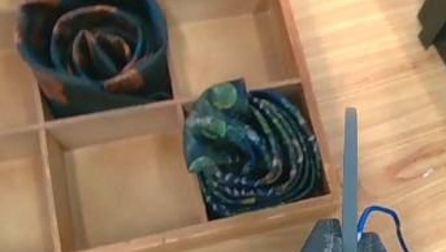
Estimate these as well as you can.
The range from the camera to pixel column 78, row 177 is 41.2cm.
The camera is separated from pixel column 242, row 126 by 35.7cm.
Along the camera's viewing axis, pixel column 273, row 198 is 36.1cm out.
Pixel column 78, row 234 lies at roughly 39.8cm from the camera.
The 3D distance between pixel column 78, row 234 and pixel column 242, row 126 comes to 13.5cm.
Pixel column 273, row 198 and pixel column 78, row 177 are 13.8cm apart.
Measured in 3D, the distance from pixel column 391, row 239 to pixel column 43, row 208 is 24.1cm.
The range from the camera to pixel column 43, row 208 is 40.6cm.
